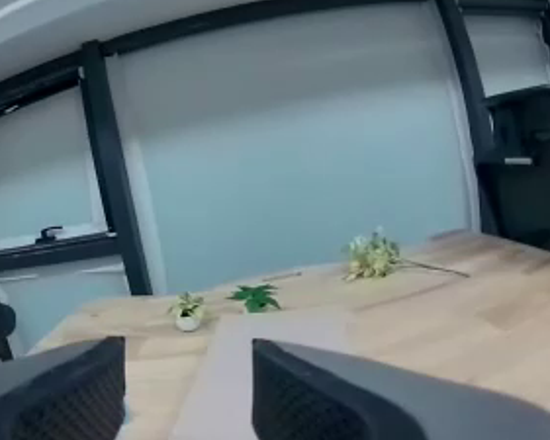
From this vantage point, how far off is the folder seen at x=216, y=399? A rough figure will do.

37 cm

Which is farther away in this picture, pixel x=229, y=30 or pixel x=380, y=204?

pixel x=380, y=204

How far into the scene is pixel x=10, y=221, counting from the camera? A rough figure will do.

109 cm

